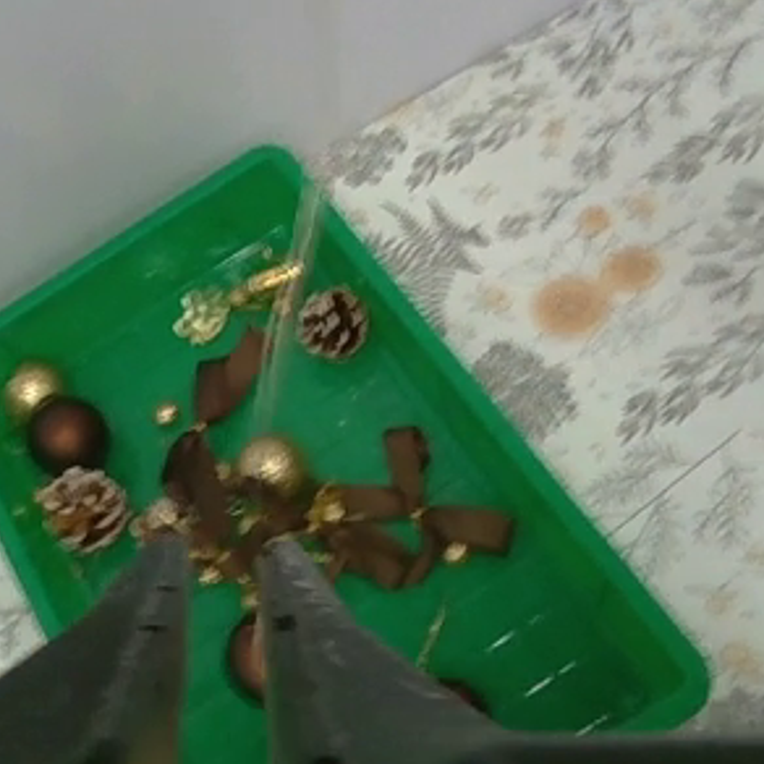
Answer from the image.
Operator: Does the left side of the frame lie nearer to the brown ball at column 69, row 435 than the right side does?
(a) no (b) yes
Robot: b
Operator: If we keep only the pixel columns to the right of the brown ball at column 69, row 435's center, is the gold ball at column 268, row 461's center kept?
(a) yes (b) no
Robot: a
